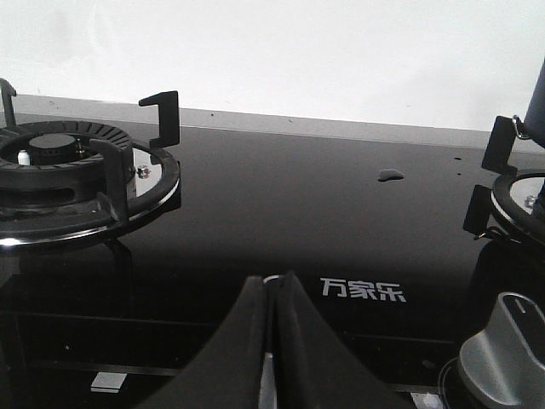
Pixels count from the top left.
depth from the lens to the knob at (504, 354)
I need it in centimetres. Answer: approximately 17.7 cm
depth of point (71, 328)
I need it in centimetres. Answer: approximately 20.1 cm
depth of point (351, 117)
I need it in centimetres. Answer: approximately 56.0 cm
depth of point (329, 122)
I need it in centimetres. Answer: approximately 54.9 cm
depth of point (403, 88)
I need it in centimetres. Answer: approximately 54.3 cm
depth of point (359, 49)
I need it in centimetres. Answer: approximately 52.3 cm
